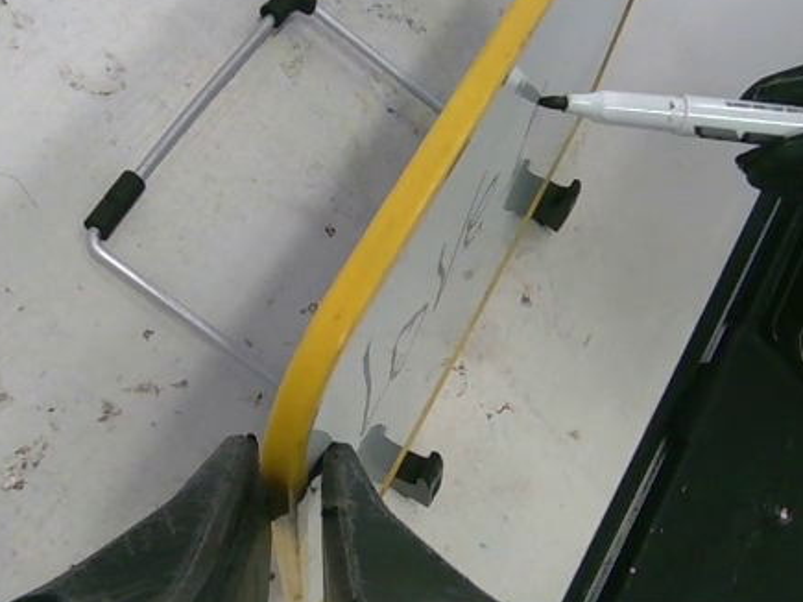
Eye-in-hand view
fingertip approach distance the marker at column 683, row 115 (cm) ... 9.3
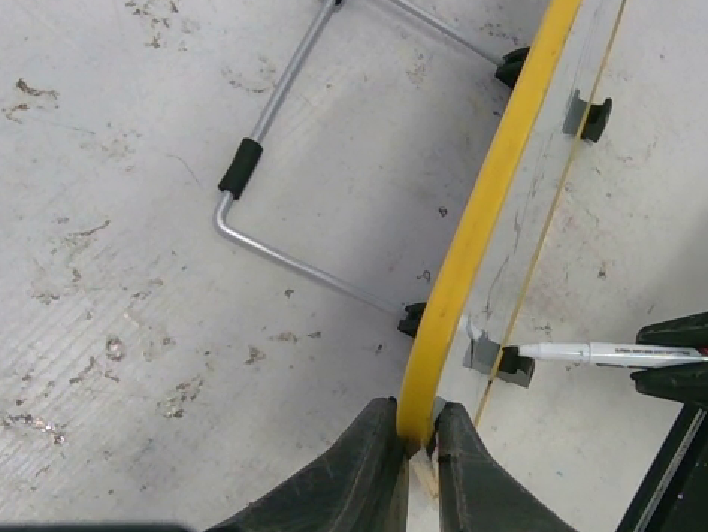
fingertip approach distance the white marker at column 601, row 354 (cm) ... 8.4
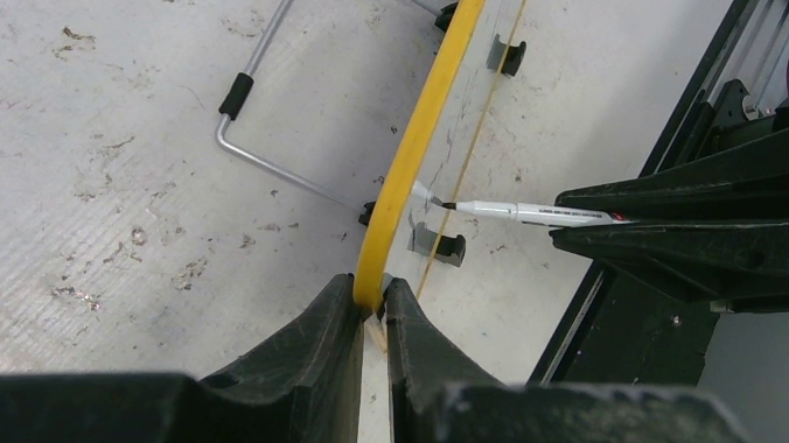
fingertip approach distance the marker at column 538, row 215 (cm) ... 7.7
